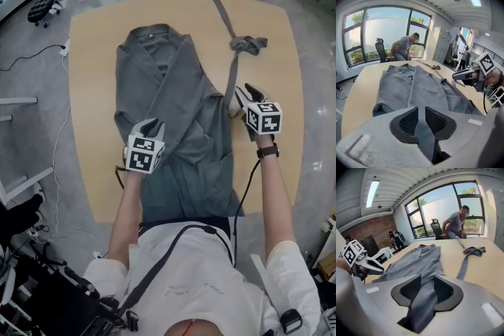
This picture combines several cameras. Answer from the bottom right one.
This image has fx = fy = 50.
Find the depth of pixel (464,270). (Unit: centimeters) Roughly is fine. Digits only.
15
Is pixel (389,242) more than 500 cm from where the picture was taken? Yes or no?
No.
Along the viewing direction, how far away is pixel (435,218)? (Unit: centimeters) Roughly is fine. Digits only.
177
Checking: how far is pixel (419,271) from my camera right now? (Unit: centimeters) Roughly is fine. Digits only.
22
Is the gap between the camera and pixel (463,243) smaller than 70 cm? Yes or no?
Yes.
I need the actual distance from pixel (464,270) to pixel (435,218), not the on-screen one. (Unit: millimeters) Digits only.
2267
